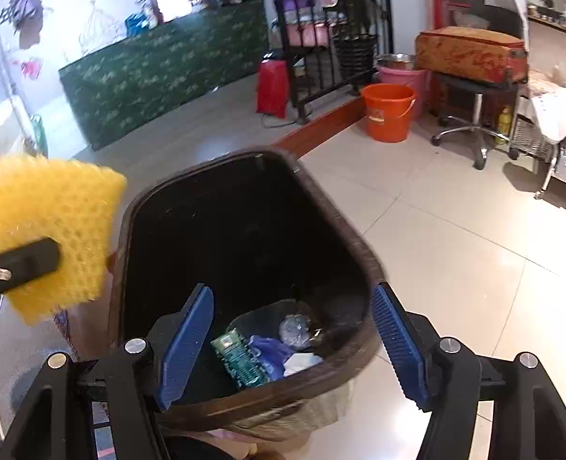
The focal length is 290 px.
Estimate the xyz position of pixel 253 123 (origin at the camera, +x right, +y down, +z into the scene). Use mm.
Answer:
(-167, -597, 1558)

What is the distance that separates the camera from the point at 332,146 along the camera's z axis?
1.487m

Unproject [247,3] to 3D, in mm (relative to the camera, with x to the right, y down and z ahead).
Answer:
(-350, -2055, 2069)

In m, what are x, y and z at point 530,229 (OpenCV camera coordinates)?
(0.973, 0.013, 0.846)

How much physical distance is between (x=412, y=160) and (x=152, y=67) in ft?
6.479

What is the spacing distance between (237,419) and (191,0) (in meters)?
3.041

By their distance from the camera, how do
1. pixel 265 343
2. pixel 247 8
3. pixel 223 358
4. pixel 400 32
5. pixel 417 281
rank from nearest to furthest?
pixel 223 358, pixel 265 343, pixel 417 281, pixel 400 32, pixel 247 8

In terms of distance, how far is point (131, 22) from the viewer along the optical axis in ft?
5.819

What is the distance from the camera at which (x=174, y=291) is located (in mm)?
377

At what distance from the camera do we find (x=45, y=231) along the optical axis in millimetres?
113

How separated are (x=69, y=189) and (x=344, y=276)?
0.213 meters

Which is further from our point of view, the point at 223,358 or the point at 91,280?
the point at 223,358

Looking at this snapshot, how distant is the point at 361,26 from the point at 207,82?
1.346 meters

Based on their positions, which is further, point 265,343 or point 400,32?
point 400,32

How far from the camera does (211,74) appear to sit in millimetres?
2206

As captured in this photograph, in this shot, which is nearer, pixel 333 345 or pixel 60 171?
pixel 60 171

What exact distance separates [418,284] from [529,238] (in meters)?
0.534

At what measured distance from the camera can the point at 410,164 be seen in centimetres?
127.1

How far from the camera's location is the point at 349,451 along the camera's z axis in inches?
21.08

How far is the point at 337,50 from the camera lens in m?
1.487

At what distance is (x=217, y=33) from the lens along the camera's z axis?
205.2 cm

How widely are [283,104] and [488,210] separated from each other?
1.150 meters

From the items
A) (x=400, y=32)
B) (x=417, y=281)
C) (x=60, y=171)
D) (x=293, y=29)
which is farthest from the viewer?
(x=400, y=32)
